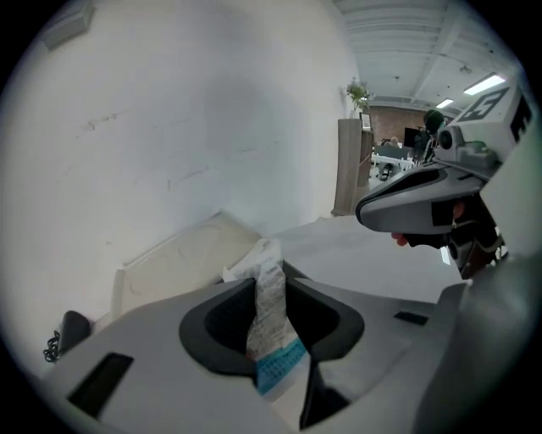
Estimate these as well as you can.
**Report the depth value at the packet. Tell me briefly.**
Depth: 3.3 inches.

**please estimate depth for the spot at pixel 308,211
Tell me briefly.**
Roughly 24.1 inches.

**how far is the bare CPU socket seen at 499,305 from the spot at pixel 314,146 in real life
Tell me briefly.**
I can't tell, because I don't see any bare CPU socket.

